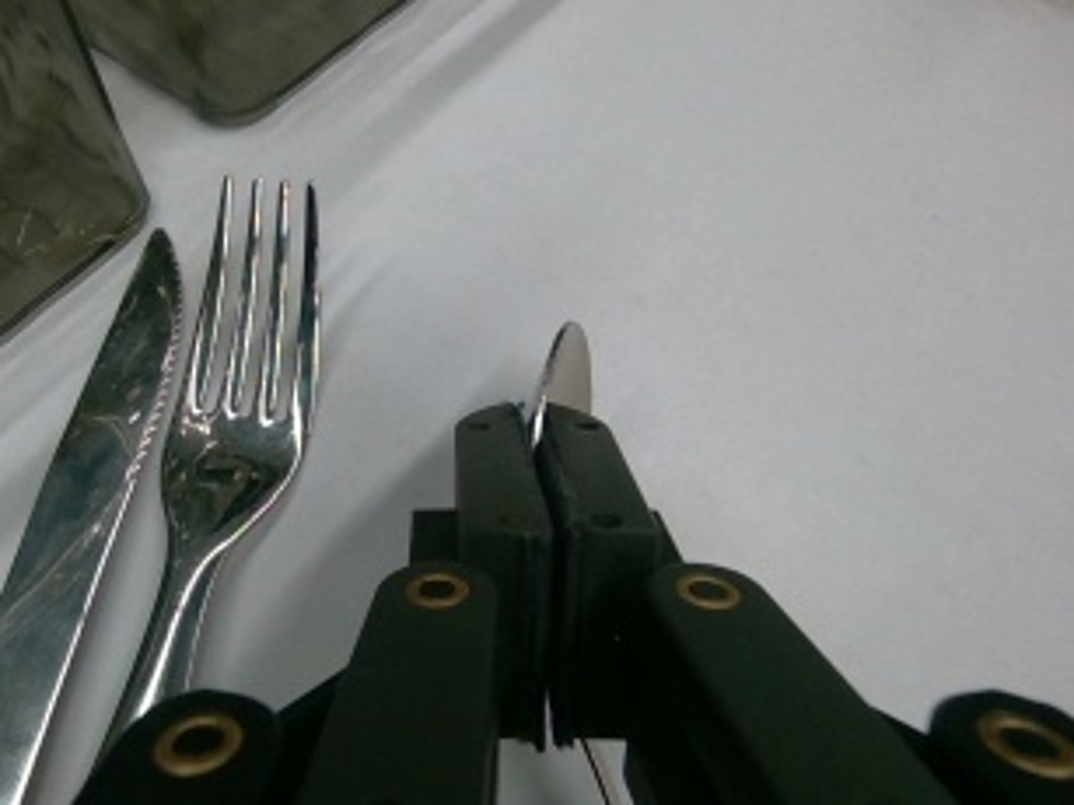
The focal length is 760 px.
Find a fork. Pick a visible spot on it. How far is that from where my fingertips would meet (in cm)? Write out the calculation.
Where the fingertips would meet: at (523, 470), depth ≈ 11.4 cm
Fork: at (243, 411), depth ≈ 13.6 cm
Ahead = object depth - fingertip depth = 13.6 - 11.4 = 2.2 cm
Right of the fingertips ≈ -4.8 cm
Down from the fingertips ≈ -0.9 cm
Straight-line distance = √(ahead² + right² + down²) = √(2.2² + (-4.8)² + (-0.9)²) = 5.4 cm
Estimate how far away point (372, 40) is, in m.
0.185
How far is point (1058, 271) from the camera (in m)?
0.159
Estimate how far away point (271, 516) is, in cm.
12.8
